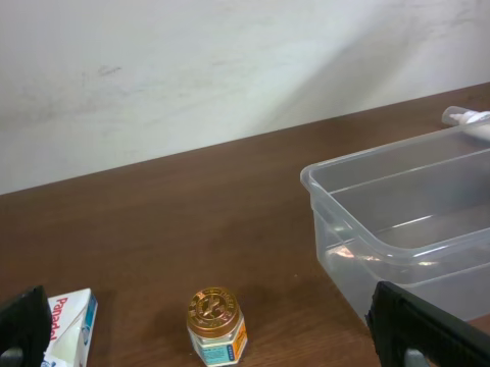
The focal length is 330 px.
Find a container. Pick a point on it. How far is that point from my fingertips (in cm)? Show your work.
Where the fingertips would meet: pixel (210, 301), depth: about 9.5 cm
Container: pixel (215, 317), depth: about 23.6 cm
Ahead = object depth - fingertip depth = 23.6 - 9.5 = 14.1 cm
Right of the fingertips: about 0.2 cm
Down from the fingertips: about 6.1 cm
Distance = sqrt(ahead^2 + right^2 + down^2) = sqrt(14.1^2 + 0.2^2 + 6.1^2) = 15.4 cm
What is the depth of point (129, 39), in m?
0.53
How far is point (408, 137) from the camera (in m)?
0.53
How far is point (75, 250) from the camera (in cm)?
42.0
